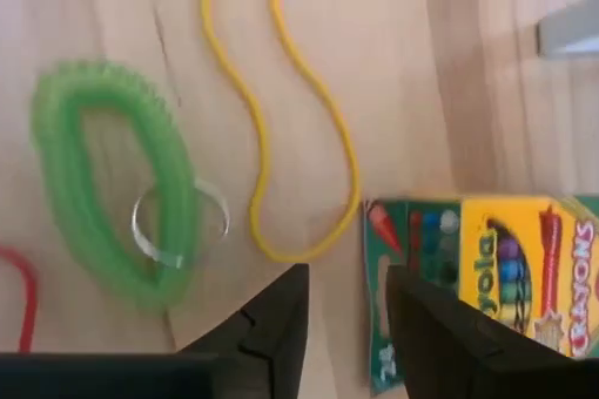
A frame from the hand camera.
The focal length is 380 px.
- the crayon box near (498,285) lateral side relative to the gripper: Right.
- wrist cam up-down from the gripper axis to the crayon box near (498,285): Down by 9 mm.
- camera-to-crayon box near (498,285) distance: 123 mm.
